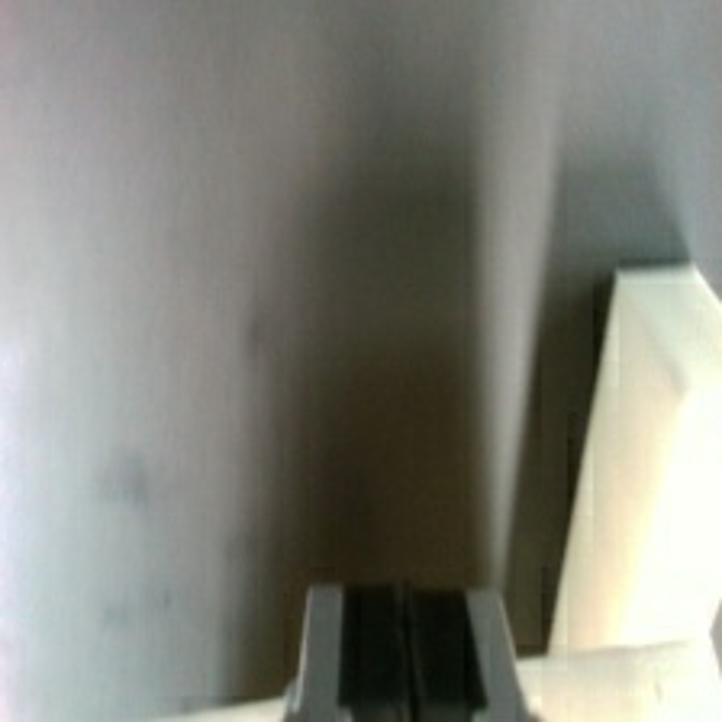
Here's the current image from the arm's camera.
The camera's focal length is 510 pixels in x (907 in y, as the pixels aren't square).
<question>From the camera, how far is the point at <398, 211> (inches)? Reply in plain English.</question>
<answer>The z-distance from the camera to the point at <398, 211> is 4.4 in.</answer>
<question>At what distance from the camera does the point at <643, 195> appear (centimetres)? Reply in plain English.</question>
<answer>From the viewpoint of this photo, the point at <643, 195> is 11.7 cm away.</answer>
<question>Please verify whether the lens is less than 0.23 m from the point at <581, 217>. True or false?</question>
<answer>true</answer>
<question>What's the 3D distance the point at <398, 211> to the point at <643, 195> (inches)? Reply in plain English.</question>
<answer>The point at <398, 211> and the point at <643, 195> sit about 2.2 in from each other.</answer>
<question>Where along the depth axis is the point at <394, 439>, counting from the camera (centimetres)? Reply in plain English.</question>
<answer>Along the camera's viewing axis, the point at <394, 439> is 13.5 cm out.</answer>
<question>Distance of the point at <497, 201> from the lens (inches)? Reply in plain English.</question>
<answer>The depth of the point at <497, 201> is 4.5 in.</answer>
